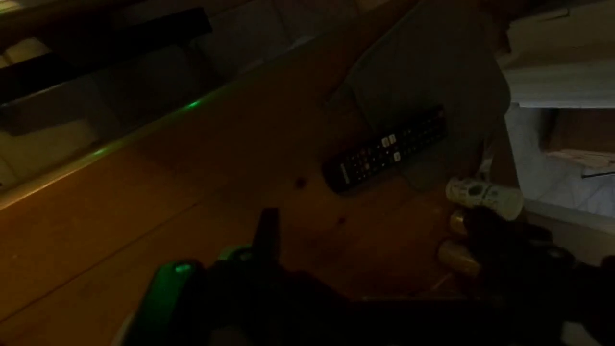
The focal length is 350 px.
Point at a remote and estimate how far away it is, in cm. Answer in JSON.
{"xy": [384, 149], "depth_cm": 40.8}
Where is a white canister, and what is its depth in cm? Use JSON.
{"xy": [485, 197], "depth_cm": 44.5}
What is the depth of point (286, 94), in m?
0.372
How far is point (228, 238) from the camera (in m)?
0.371
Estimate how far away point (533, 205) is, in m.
0.735
